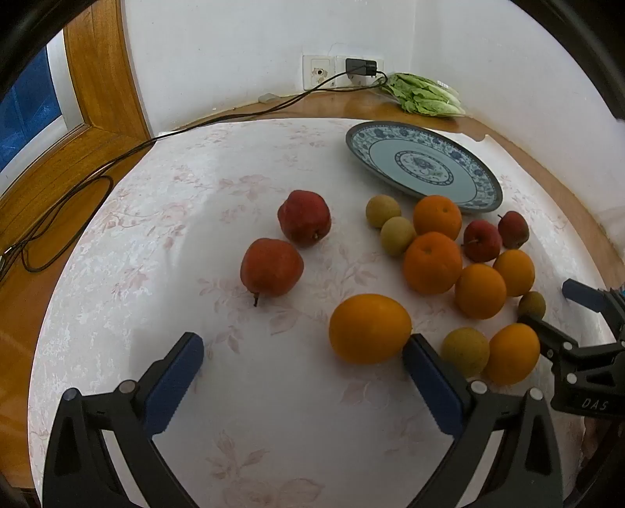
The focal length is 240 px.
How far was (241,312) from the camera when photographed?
123 millimetres

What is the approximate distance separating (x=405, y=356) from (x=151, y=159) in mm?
345

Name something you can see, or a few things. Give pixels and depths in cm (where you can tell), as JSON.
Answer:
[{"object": "blue-and-white patterned plate", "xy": [481, 195], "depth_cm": 18.3}, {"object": "black cable", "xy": [219, 119]}, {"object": "large orange", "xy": [369, 328], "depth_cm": 8.8}]

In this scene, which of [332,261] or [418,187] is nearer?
[332,261]

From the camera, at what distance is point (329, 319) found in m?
0.12

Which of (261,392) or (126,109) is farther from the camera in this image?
(126,109)

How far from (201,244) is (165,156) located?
0.20 meters

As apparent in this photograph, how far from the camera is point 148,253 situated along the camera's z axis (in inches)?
5.85

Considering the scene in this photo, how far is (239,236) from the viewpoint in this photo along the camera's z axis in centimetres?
15.7

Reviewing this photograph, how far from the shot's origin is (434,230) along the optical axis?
13.3 centimetres

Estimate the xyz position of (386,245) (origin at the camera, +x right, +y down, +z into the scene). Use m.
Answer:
(0.051, -0.013, 0.138)

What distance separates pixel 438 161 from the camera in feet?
0.73

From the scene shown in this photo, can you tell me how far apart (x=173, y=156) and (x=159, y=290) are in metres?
0.20

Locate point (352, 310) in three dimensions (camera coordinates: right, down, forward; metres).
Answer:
(0.020, 0.017, 0.093)

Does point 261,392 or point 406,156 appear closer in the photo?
point 261,392

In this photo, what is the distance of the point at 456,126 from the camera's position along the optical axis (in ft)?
1.18

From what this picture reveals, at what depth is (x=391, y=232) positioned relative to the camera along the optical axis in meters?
0.14

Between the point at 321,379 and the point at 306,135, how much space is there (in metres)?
0.26
